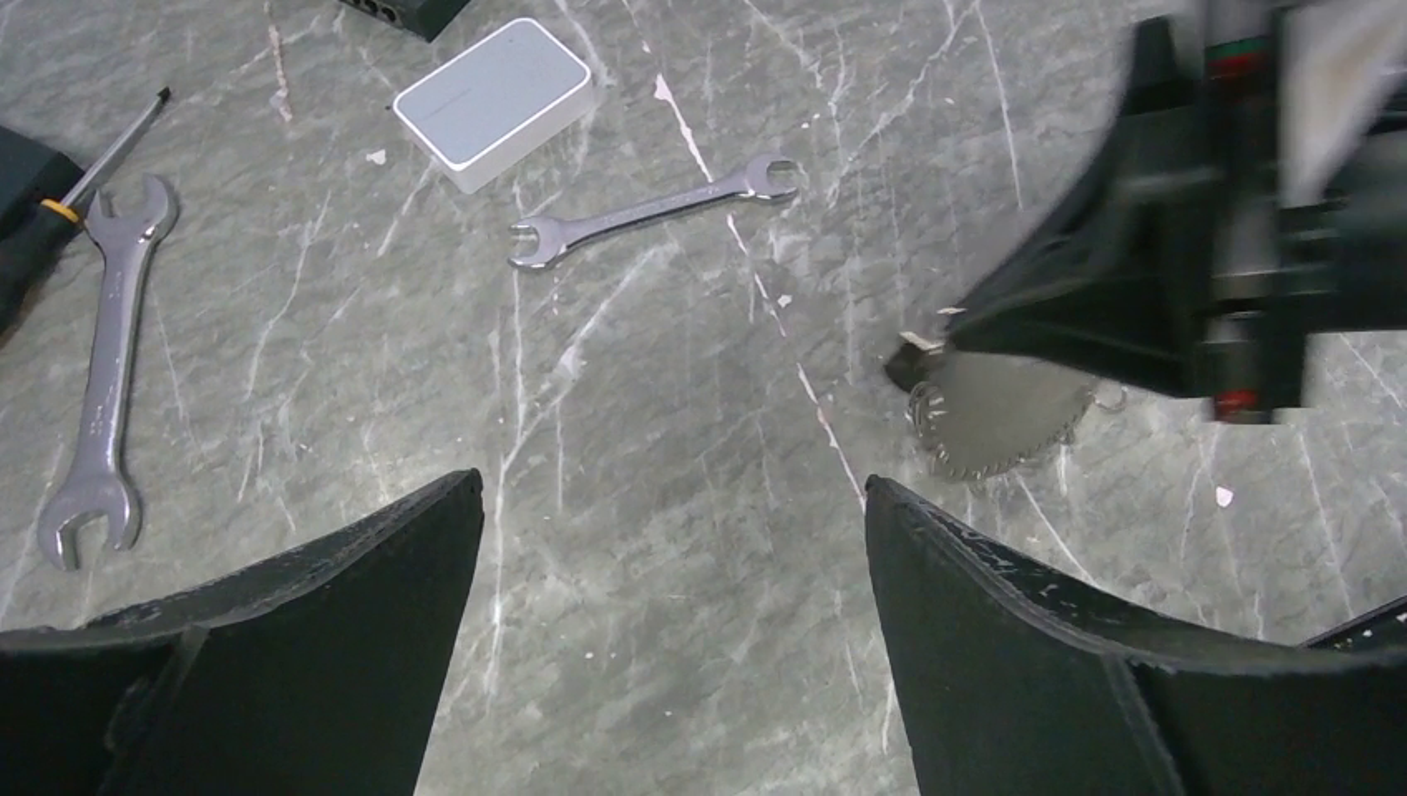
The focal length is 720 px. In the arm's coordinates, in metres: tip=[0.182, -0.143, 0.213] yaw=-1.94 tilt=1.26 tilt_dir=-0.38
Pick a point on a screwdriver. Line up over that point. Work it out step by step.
Screwdriver: at (45, 232)
Where the gripper would land: (674, 598)
Offset right in the image ≈ -0.351 m
Offset up in the image ≈ 0.190 m
Image right, in the arm's axes = (cos(yaw), sin(yaw)) = (cos(-1.94), sin(-1.94)) = (-0.361, -0.933)
Image up, in the arm's axes = (-sin(yaw), cos(yaw)) = (0.933, -0.361)
Move = offset right × image right + offset up × image up = -0.351 × (-0.361, -0.933) + 0.190 × (0.933, -0.361) = (0.304, 0.259) m
New position = tip + move = (0.182, -0.143) + (0.304, 0.259) = (0.486, 0.116) m
Distance to move = √(0.304² + 0.259²) = 0.399 m
Lined up before the move (within 0.02 m)? 0.399 ≥ 0.02, so no
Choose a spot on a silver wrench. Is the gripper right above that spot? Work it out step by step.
Silver wrench: at (749, 183)
Where the gripper would land: (674, 598)
Offset right in the image ≈ 0.039 m
Offset up in the image ≈ 0.235 m
Image right, in the arm's axes = (cos(yaw), sin(yaw)) = (cos(-1.94), sin(-1.94)) = (-0.361, -0.933)
Image up, in the arm's axes = (-sin(yaw), cos(yaw)) = (0.933, -0.361)
Move = offset right × image right + offset up × image up = 0.039 × (-0.361, -0.933) + 0.235 × (0.933, -0.361) = (0.205, -0.121) m
New position = tip + move = (0.182, -0.143) + (0.205, -0.121) = (0.387, -0.264) m
Distance to move = √(0.205² + (-0.121)²) = 0.238 m
Lined up (within 0.02 m)? 0.238 ≥ 0.02, so no
